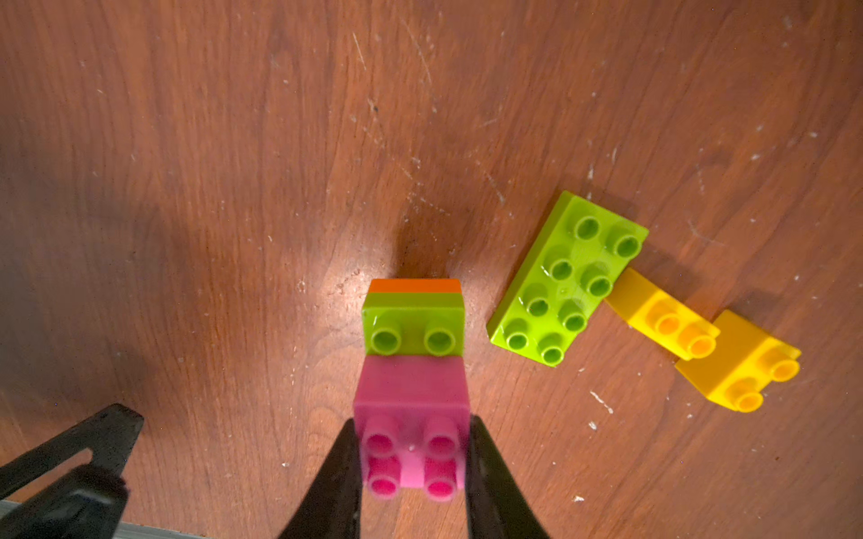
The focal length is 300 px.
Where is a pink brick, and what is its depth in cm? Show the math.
Position in the image: (411, 405)
Endpoints: (356, 428), (468, 428)
Size in pixels = 468 - 356 = 112 px
Actual size ≈ 3.0 cm
Distance = focal length * actual size / size in pixels = 300 * 3.0 / 112 = 8.0 cm
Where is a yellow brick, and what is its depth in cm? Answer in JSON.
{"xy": [753, 360], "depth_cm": 11.6}
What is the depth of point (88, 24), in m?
0.099
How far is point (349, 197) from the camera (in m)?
0.117
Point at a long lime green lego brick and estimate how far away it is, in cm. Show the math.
Position in the image: (589, 242)
Endpoints: (524, 356), (607, 210)
Size in pixels = sqrt((607 - 524)^2 + (356 - 210)^2) = 168 px
Actual size ≈ 6.2 cm
Distance = focal length * actual size / size in pixels = 300 * 6.2 / 168 = 11.1 cm
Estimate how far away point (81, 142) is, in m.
0.113
